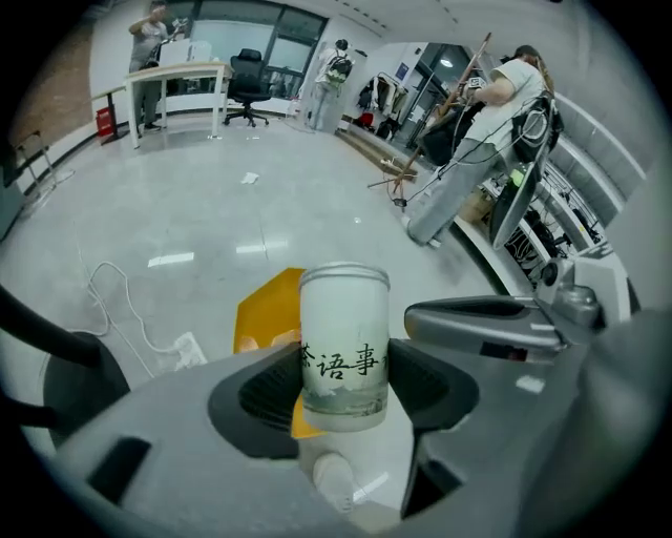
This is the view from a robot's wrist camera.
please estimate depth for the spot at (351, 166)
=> 152.1 centimeters, roughly.
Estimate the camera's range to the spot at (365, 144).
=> Somewhere near 227.6 centimeters.
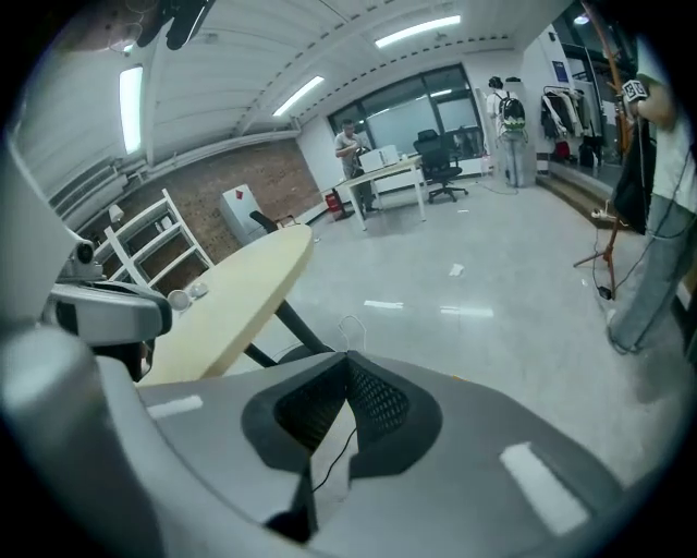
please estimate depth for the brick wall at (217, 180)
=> 243.0 centimeters, roughly.
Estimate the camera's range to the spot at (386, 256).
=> Somewhere near 159.6 centimeters.
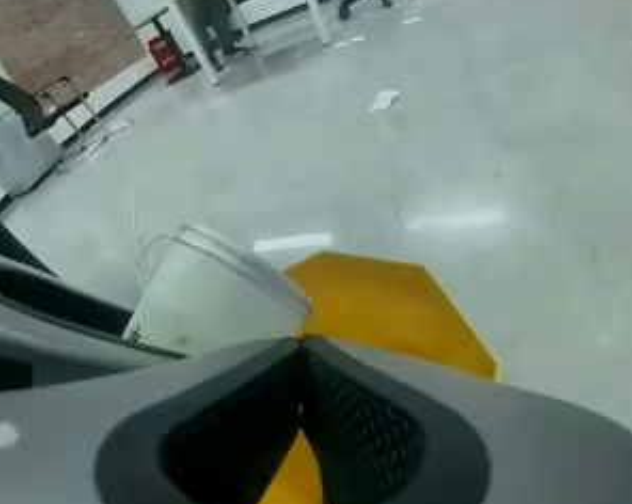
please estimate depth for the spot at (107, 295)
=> 84.9 centimeters, roughly.
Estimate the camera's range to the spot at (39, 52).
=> Somewhere near 248.1 centimeters.
